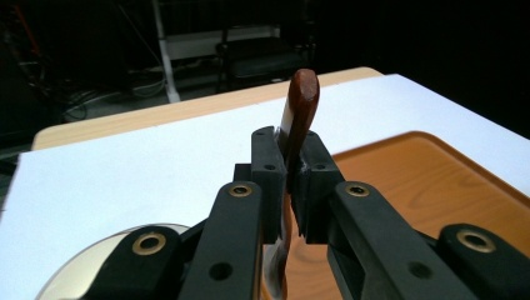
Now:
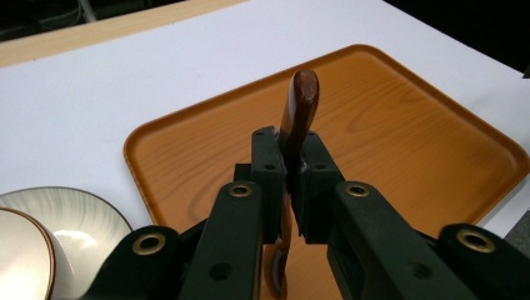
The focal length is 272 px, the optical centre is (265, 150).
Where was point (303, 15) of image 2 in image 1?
[364, 103]
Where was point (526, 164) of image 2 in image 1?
out of view
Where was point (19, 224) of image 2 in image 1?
hidden
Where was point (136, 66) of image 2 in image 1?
[230, 136]
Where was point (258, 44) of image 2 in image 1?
[327, 125]
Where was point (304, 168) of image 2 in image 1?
on the gripper
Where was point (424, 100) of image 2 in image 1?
[483, 185]
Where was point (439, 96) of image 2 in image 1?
[499, 183]
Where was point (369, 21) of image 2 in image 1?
[424, 111]
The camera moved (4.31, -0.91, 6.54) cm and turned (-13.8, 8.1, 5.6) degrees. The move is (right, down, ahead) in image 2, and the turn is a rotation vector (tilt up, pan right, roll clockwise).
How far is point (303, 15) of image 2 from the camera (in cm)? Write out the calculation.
In image 1: (364, 103)
Lens distortion: small
Corrected for the turn = (364, 103) rotated by (13.8, -8.1, -5.6) degrees = (320, 26)
Disparity in x = 320 - 303 = 17 px
Pixels from centre = 320 - 265 = 55 px
Depth = (focal length * move right - pixels from centre * move ahead) / disparity = (272 * 4.31 - 55 * 6.54) / 17 = (1172.32 - 359.7) / 17 = 812.62 / 17 = 47.8 cm
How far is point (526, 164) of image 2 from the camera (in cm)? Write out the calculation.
In image 1: out of view, so can't triangulate
Depth ~ 30.7 cm
